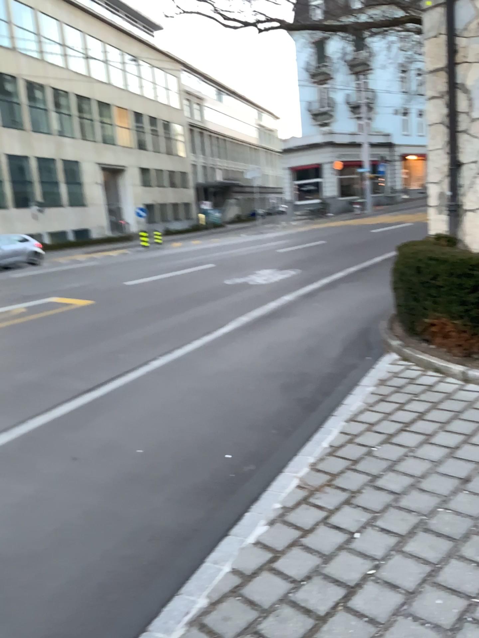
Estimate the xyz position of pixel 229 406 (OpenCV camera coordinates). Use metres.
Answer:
(-0.07, 0.74, 4.18)

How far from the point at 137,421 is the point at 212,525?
1.67 meters

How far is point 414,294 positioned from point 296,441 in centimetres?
194

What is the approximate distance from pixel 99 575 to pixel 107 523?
16.4 inches

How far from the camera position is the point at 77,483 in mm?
3256

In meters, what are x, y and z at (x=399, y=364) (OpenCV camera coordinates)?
(1.38, 0.45, 4.59)

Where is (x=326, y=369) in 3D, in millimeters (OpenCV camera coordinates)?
(783, 504, 4727)

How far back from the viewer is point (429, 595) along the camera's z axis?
1989mm

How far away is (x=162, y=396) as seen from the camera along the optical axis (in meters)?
4.65

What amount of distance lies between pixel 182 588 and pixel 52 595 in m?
0.57

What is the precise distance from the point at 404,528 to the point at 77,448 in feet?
7.67

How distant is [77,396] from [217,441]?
1952 millimetres

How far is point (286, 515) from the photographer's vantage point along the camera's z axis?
2631 millimetres

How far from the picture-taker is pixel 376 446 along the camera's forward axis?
3217mm

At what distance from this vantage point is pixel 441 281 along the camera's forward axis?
4418 millimetres

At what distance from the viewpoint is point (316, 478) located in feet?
9.68

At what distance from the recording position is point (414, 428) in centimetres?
336

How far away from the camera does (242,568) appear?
2.30 metres
